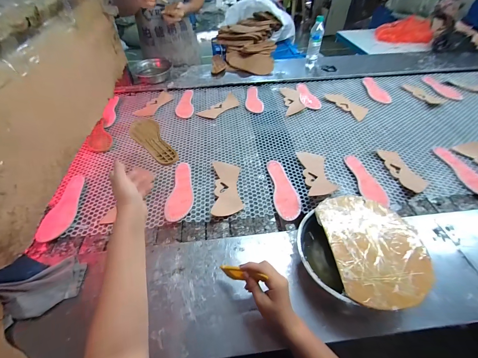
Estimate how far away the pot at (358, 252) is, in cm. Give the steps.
Edges: (299, 253), (428, 253)
True size ≈ 29.3 cm
Size in pixels = 428 − 299 = 129 px
Focal length ≈ 220 px
Depth = focal length × true size ÷ size in pixels = 220 × 29.3 ÷ 129 = 50.0 cm
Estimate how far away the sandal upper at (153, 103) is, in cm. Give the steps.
Edges: (138, 116), (170, 93)
True size ≈ 18.2 cm
Size in pixels = √((170 − 138)² + (116 − 93)²) = 39 px
Depth = focal length × true size ÷ size in pixels = 220 × 18.2 ÷ 39 = 102.7 cm
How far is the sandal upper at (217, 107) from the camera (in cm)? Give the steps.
Edges: (199, 116), (234, 95)
True size ≈ 18.6 cm
Size in pixels = √((234 − 199)² + (116 − 95)²) = 41 px
Depth = focal length × true size ÷ size in pixels = 220 × 18.6 ÷ 41 = 99.8 cm
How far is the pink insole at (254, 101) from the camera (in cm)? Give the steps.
Edges: (249, 87), (260, 113)
True size ≈ 13.4 cm
Size in pixels = √((260 − 249)² + (113 − 87)²) = 28 px
Depth = focal length × true size ÷ size in pixels = 220 × 13.4 ÷ 28 = 105.3 cm
